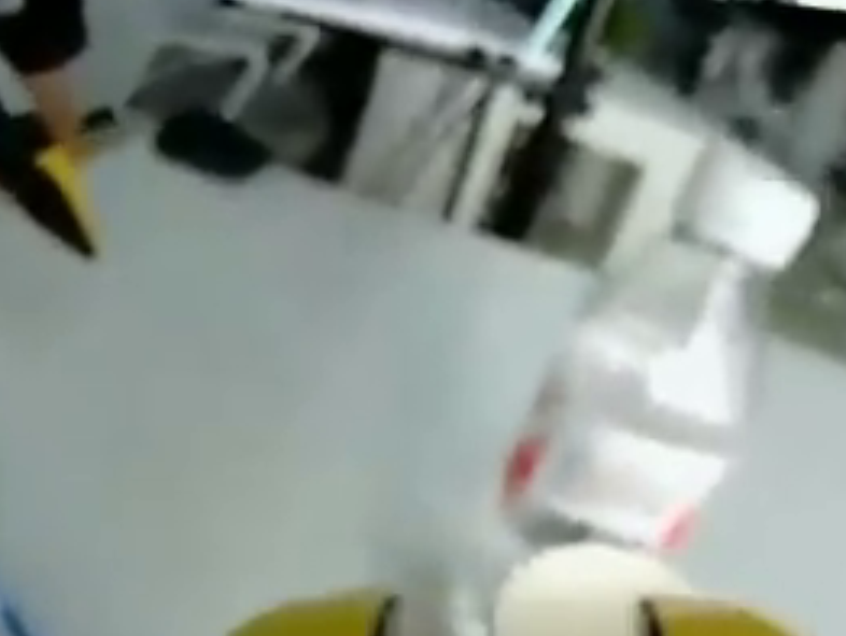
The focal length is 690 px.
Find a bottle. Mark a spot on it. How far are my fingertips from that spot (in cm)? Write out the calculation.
Where the fingertips would meet: pixel (565, 577), depth ≈ 12.8 cm
Bottle: pixel (621, 453), depth ≈ 16.6 cm
Forward = object depth - fingertip depth = 16.6 - 12.8 = 3.8 cm
Right of the fingertips ≈ 1.7 cm
Down from the fingertips ≈ -1.7 cm
Total distance = √(forward² + right² + down²) = √(3.8² + 1.7² + (-1.7)²) = 4.5 cm
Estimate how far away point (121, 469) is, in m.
0.222
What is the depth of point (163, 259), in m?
0.355
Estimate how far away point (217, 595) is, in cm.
19.5
